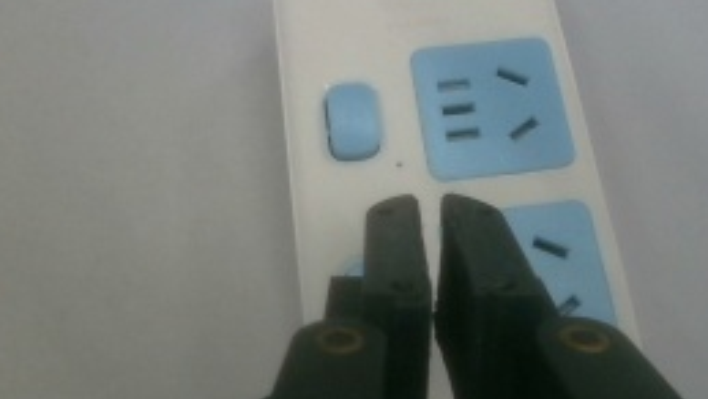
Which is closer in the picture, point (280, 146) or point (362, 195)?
point (362, 195)

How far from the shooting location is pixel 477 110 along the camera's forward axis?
14.0 cm

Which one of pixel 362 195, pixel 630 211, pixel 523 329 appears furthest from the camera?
pixel 630 211

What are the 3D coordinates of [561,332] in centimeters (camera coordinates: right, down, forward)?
(2.5, 1.6, 7.0)

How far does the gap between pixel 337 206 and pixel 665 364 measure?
0.096m

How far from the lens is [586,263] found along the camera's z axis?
0.128 metres

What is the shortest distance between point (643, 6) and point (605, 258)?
9.7 centimetres

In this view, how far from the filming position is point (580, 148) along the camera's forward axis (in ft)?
0.447

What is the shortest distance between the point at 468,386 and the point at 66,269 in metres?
0.125

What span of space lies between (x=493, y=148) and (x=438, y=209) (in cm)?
2.0

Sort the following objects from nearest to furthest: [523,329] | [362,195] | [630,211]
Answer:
[523,329] < [362,195] < [630,211]

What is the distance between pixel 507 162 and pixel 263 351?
7.7cm

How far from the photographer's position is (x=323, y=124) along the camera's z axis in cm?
14.0

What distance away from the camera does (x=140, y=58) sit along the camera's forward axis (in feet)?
0.586

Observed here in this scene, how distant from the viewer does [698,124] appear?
0.170 metres

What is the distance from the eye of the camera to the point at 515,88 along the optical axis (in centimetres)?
14.1

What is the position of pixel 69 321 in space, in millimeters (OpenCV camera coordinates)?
(-74, 32, 156)

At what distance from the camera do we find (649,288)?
6.16 inches

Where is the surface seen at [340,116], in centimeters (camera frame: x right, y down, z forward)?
(-0.3, -1.9, 13.8)

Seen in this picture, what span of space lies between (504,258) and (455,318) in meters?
0.011

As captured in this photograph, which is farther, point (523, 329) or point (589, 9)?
point (589, 9)

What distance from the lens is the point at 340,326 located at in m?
0.071

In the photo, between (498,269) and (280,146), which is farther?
(280,146)
